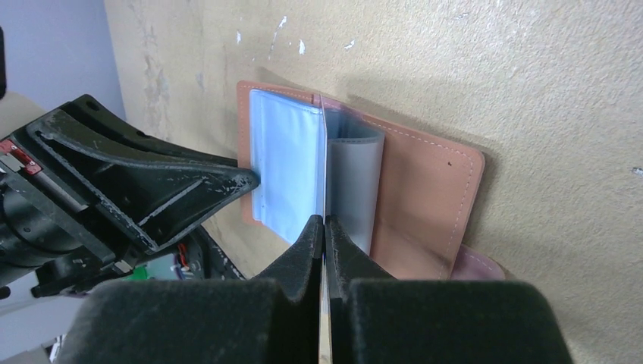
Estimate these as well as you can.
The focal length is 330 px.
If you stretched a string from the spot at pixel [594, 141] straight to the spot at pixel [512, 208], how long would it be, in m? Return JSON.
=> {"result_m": 0.033}
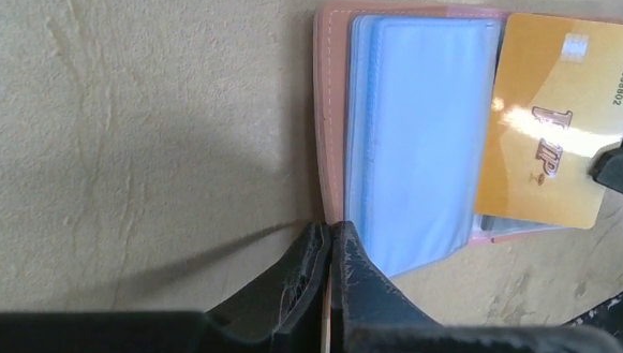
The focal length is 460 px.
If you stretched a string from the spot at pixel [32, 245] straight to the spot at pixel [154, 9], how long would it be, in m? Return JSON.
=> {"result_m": 0.067}
